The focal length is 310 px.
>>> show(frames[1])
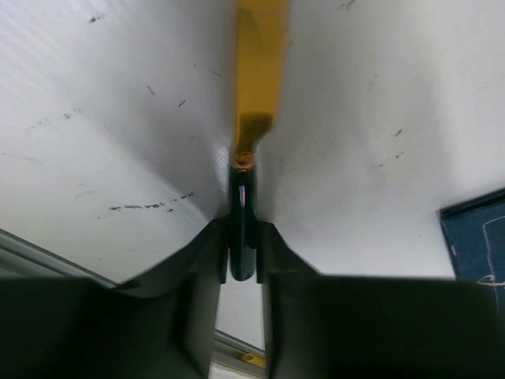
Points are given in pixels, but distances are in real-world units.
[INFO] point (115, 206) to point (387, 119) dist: 4.6 inches
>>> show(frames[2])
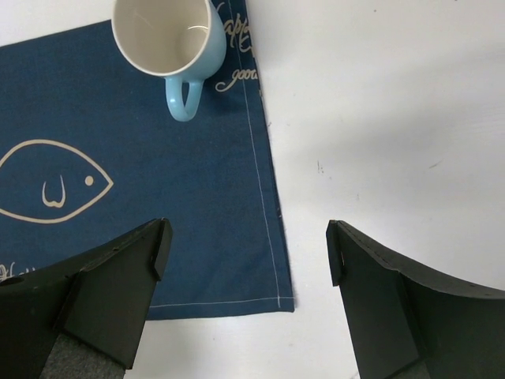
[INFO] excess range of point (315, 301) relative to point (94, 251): 10.7 inches
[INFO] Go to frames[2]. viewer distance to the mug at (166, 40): 12.4 inches
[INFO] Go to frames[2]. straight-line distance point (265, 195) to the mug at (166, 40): 7.6 inches
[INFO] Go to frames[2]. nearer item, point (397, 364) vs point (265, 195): point (397, 364)
